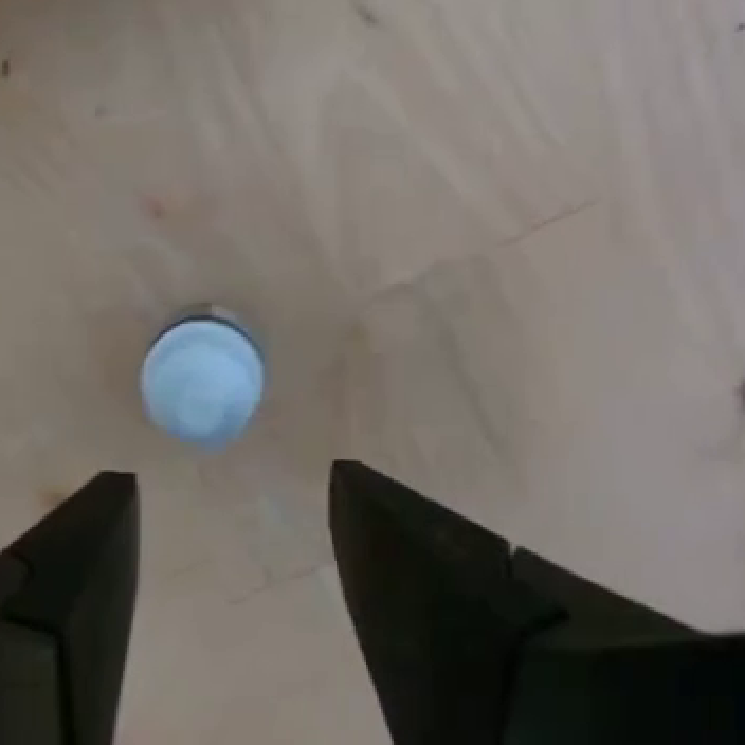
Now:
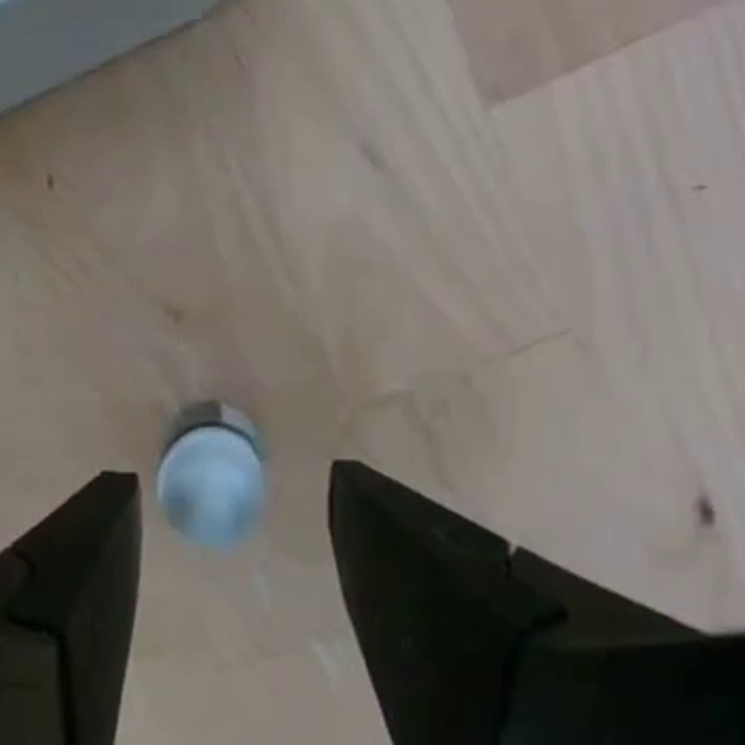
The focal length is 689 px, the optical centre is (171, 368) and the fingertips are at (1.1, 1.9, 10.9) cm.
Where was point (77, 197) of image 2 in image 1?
[37, 84]
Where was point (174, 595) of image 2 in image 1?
[172, 519]
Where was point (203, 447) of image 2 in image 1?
[194, 342]
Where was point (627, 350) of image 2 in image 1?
[660, 220]
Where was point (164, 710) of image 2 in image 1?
[167, 646]
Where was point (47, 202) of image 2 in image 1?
[4, 92]
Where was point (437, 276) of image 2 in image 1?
[444, 148]
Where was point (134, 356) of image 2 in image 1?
[113, 260]
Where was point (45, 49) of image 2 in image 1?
out of view
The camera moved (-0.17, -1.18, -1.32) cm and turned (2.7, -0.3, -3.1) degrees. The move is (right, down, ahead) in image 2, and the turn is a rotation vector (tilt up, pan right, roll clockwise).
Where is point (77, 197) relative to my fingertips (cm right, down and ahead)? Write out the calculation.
In image 1: (37, 84)
Lens distortion: small
With the camera's turn undone = (37, 84) rotated by (-2.7, 0.3, 3.1) degrees = (58, 115)
Shift in y = 115 - 197 = -82 px
Pixels from centre = 115 - 368 = -253 px
Depth = (focal length × move down - pixels from centre × move ahead) / shift = (689 × (-1.18) - (-253) × (-1.32)) / (-82) = (-813.02 - 333.96) / (-82) = -1146.98 / (-82) = 14.0 cm
Right of the camera = (x - centre x) × depth / focal length = (77 - 171) × 14.0 / 689 = -1.9 cm
Down from the camera = (y - centre y) × depth / focal length = (197 - 368) × 14.0 / 689 = -3.5 cm
Offset = (right, down, depth) - fingertips = (-1.9, -3.5, 14.0) - (1.1, 1.9, 10.9) = (-3.0, -5.4, 3.1) cm
Between the fingers? no
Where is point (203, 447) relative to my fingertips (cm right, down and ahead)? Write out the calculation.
In image 1: (194, 342)
Lens distortion: small
With the camera's turn undone = (194, 342) rotated by (-2.7, 0.3, 3.1) degrees = (198, 376)
Shift in y = 376 - 447 = -71 px
Pixels from centre = 376 - 368 = 8 px
Depth = (focal length × move down - pixels from centre × move ahead) / shift = (689 × (-1.18) - 8 × (-1.32)) / (-71) = (-813.02 - (-10.56)) / (-71) = -802.46 / (-71) = 11.3 cm
Right of the camera = (x - centre x) × depth / focal length = (203 - 171) × 11.3 / 689 = 0.5 cm
Down from the camera = (y - centre y) × depth / focal length = (447 - 368) × 11.3 / 689 = 1.3 cm
Offset = (right, down, depth) - fingertips = (0.5, 1.3, 11.3) - (1.1, 1.9, 10.9) = (-0.6, -0.6, 0.4) cm
Between the fingers? maybe
